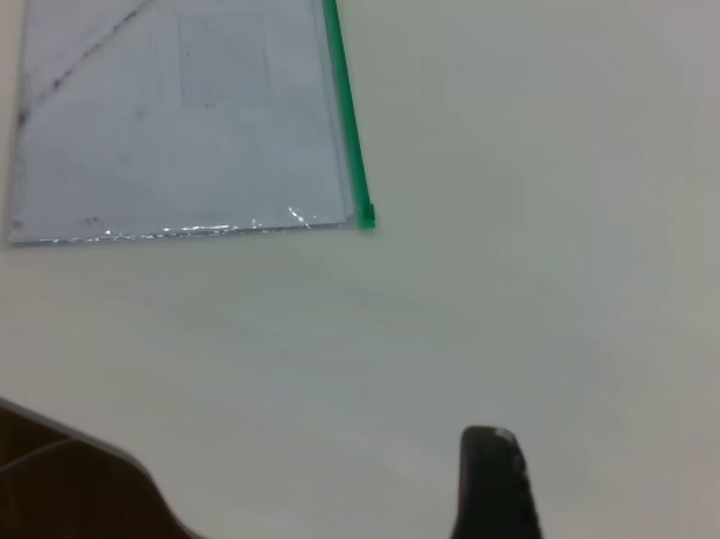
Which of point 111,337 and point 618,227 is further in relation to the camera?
point 618,227

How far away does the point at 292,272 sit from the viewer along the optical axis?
536 millimetres

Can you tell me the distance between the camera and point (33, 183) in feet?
1.797

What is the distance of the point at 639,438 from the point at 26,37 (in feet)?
1.656

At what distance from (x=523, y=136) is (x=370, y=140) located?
0.116 m

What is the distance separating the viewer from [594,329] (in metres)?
0.539

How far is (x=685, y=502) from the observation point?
48.4 centimetres

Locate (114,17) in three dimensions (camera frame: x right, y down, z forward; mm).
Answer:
(-187, -193, 635)

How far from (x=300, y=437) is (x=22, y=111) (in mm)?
304

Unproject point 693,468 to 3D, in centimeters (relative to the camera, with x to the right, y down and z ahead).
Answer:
(19.5, 11.6, 49.5)

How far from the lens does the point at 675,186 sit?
2.001 feet

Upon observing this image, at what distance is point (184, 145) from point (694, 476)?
38.8 cm

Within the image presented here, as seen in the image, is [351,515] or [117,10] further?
[117,10]

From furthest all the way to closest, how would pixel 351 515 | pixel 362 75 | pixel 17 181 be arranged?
pixel 362 75, pixel 17 181, pixel 351 515

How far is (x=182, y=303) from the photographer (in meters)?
0.516

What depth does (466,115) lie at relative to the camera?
24.60 inches

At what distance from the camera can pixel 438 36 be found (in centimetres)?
66.6

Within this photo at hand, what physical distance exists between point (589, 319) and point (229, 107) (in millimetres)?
291

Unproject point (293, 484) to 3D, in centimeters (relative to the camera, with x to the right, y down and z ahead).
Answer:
(-3.7, 12.0, 46.4)

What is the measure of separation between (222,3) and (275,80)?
9.0 cm

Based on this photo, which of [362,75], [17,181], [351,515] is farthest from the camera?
[362,75]

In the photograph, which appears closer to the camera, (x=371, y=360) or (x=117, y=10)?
(x=371, y=360)

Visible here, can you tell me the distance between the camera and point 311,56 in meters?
0.637
